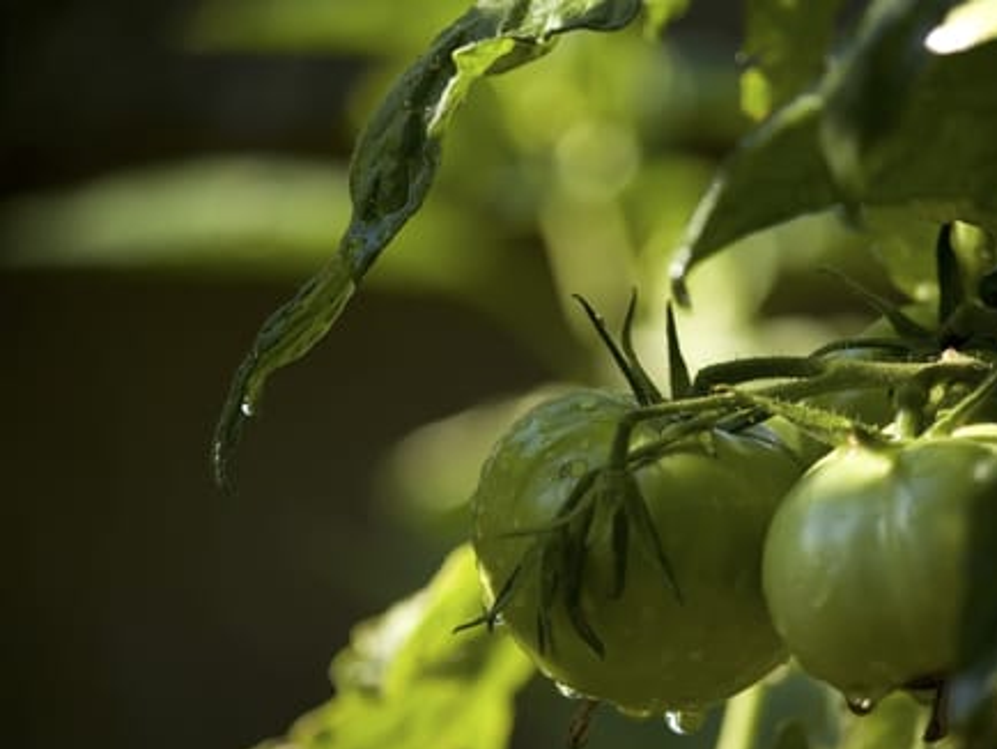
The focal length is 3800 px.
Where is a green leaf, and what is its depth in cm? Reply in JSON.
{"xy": [759, 184], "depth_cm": 66.0}
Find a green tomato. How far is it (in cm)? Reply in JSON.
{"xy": [646, 607], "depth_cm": 69.4}
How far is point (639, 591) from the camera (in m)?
0.692
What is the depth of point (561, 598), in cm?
69.0
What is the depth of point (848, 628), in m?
0.641
